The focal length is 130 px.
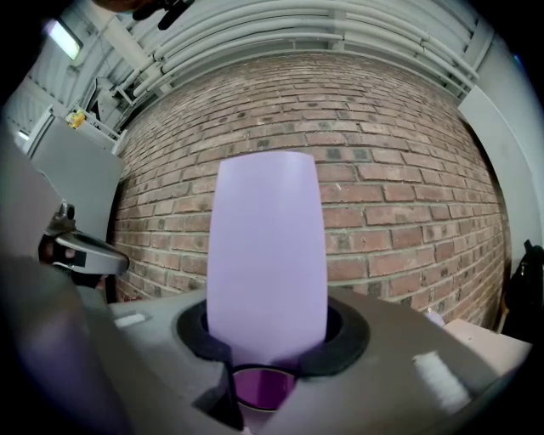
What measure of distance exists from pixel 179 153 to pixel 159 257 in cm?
40.9

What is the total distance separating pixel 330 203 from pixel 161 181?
1.991 feet

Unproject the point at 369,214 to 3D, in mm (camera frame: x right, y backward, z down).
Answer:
(233, -265, -4)

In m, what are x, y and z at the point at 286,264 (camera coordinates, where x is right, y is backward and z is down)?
(0.007, -0.062, 0.025)

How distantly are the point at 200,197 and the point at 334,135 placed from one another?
447 millimetres

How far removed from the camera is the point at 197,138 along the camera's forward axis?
1.407ft

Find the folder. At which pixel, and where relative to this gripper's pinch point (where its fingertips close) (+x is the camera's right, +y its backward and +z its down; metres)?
(268, 246), offset (0.005, 0.042, -0.037)

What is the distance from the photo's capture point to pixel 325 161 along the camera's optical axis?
0.313 meters

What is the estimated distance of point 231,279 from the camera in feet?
0.203

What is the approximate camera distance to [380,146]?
0.971ft

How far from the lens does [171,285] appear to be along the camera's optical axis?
31.0 centimetres

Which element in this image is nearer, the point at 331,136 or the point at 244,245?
the point at 244,245

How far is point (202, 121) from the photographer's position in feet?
1.497

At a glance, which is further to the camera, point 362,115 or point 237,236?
point 362,115

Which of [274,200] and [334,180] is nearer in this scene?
[274,200]

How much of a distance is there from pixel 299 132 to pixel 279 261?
1.350 ft

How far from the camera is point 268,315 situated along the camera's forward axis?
0.055 m

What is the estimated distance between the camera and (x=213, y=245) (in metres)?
0.068
